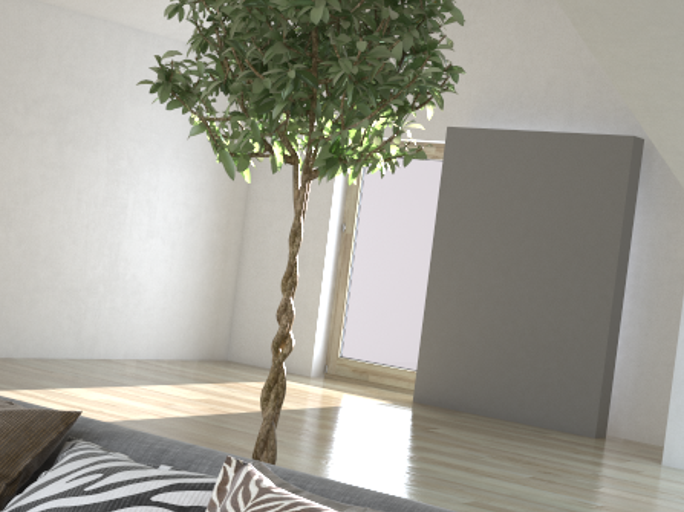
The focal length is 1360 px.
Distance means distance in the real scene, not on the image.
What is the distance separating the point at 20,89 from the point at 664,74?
5.05 meters

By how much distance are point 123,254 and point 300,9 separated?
853cm

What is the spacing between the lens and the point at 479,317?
10701 mm

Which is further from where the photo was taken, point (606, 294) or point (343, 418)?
point (606, 294)

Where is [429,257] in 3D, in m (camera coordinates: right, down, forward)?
(0.74, 0.02, 11.63)

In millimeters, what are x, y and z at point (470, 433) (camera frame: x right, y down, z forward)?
(886, 1230, 9426)

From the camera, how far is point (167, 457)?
298 centimetres

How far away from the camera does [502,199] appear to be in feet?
34.9

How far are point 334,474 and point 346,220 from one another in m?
5.35

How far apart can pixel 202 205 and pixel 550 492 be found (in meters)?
5.64

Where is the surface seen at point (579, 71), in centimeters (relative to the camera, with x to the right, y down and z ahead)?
(184, -144, 1070)

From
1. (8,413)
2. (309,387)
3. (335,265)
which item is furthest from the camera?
(335,265)

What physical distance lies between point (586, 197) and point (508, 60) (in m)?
1.50

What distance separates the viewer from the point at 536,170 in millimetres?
10500

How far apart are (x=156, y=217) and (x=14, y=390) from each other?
3279mm

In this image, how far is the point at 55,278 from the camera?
10788 millimetres

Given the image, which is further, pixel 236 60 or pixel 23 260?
pixel 23 260

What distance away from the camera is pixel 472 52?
11.3m

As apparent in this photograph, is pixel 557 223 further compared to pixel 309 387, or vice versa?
pixel 309 387

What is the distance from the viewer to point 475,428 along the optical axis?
9.72 m

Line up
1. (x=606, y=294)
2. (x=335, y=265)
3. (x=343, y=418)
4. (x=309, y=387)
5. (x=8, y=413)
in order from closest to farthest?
1. (x=8, y=413)
2. (x=343, y=418)
3. (x=606, y=294)
4. (x=309, y=387)
5. (x=335, y=265)

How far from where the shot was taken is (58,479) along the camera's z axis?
283 cm

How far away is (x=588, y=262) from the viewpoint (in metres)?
10.2
